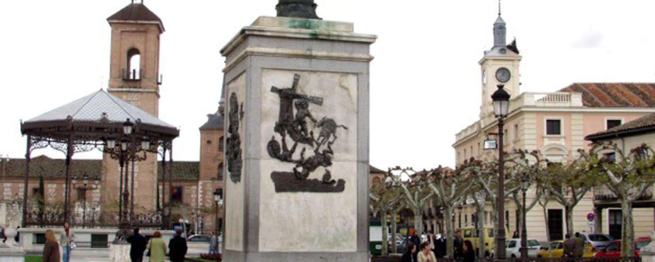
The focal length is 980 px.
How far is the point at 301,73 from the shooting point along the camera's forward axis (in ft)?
41.0

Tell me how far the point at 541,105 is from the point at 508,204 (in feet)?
28.9

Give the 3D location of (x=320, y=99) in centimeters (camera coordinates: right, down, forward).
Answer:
(-9, -40, 1256)

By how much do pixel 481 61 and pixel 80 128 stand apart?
4355 centimetres

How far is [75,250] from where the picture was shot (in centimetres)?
3947

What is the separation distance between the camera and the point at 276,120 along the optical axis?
12376 millimetres

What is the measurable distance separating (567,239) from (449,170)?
17093 millimetres

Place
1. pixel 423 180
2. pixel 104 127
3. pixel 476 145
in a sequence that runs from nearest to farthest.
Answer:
pixel 104 127, pixel 423 180, pixel 476 145

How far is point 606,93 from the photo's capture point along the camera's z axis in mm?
64370

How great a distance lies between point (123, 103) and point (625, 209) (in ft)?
68.4

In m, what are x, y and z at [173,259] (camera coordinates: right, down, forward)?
(-3.32, 2.77, 21.06)

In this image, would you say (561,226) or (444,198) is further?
(561,226)

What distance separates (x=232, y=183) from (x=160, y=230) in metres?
24.8

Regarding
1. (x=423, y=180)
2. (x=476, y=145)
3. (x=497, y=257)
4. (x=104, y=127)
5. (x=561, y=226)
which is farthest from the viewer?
(x=476, y=145)

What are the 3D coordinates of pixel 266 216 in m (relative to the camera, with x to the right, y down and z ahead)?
(-0.77, 1.07, 12.24)

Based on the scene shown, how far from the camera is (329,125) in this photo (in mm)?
12563

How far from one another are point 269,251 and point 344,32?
2.96 meters

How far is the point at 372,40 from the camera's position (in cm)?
1277

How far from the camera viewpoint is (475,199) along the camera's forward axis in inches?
1636

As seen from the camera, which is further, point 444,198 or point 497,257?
point 444,198

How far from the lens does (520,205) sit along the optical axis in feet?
165

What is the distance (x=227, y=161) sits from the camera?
13.4 m

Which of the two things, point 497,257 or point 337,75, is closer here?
point 337,75
